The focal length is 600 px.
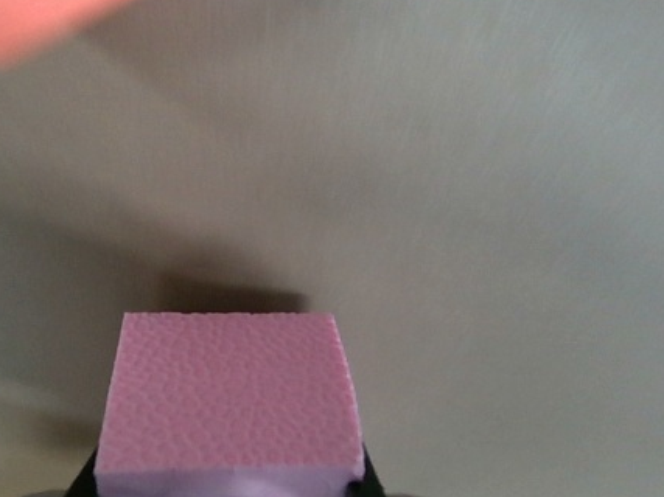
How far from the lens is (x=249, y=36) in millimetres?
149

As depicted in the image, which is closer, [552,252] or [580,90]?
[580,90]

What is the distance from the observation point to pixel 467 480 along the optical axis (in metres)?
0.238

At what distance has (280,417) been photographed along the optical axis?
135 mm

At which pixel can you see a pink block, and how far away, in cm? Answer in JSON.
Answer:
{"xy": [230, 406], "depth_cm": 13.5}

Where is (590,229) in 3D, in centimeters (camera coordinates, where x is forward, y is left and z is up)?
(19.6, -8.0, 0.6)

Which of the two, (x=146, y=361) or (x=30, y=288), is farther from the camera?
(x=30, y=288)

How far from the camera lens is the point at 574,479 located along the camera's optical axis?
25.0 cm

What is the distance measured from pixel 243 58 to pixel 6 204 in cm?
7.4

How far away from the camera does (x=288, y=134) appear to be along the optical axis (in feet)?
0.532

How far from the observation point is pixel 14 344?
17.2 cm

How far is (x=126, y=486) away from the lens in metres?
0.120

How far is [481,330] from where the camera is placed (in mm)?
206

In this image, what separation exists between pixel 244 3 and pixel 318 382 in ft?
0.307

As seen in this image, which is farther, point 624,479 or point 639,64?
point 624,479

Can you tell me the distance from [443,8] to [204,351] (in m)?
0.106

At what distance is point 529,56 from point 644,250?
3.16 inches

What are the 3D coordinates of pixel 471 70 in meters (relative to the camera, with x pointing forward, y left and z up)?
(0.165, -0.037, 0.047)
